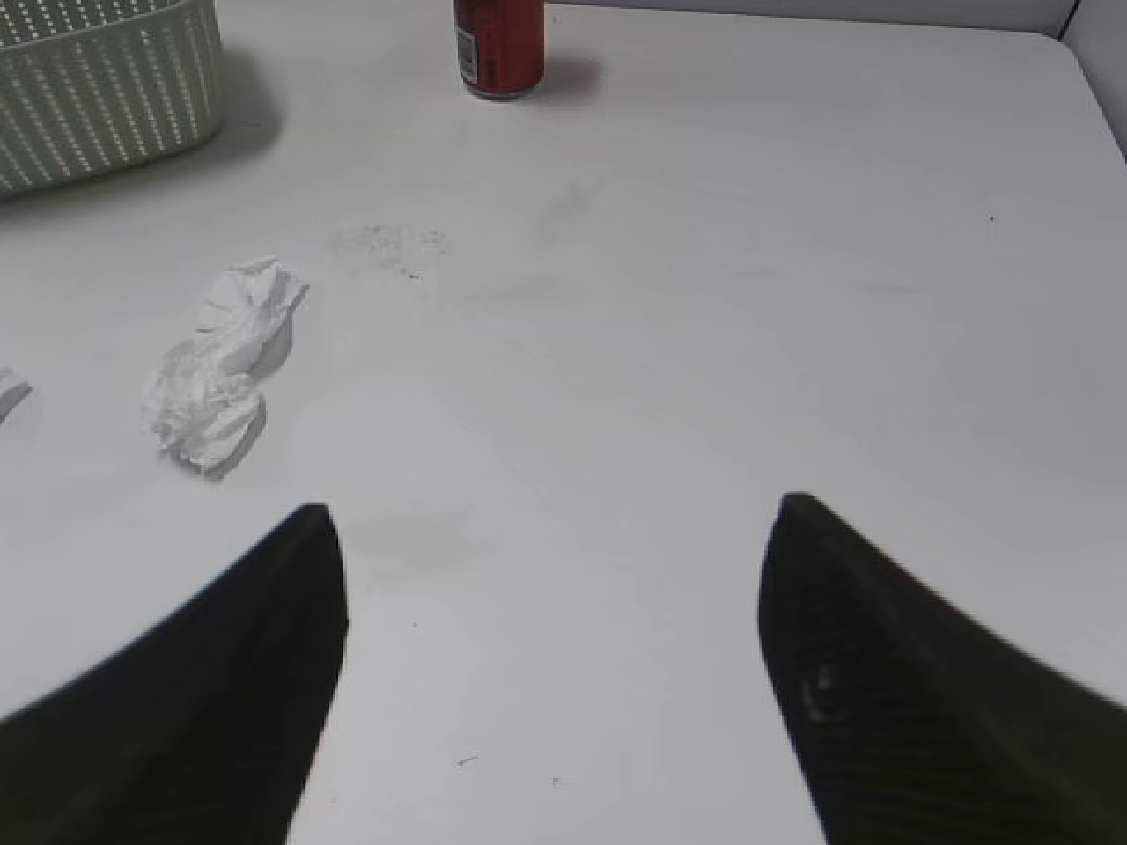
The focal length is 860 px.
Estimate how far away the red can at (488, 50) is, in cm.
53.6
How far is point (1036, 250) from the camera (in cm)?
47.1
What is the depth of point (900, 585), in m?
0.094
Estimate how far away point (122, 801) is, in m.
0.060
